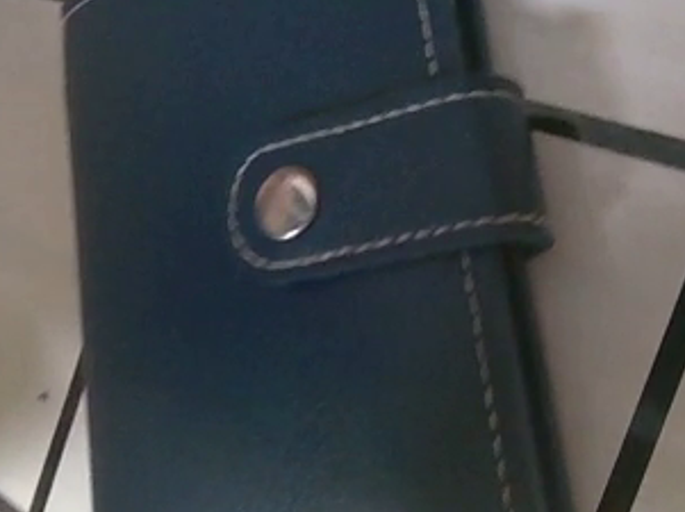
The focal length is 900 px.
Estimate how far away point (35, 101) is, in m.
0.185
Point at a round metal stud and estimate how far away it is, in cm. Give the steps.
Pixel: (287, 199)
Edges: (286, 167), (286, 240)
Size in the image = 240 - 167 = 73 px
True size: about 1.0 cm
Depth = focal length * true size / size in the image = 900 * 1.0 / 73 = 12.3 cm
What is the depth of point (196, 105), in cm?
13.9
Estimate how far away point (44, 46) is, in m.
0.185
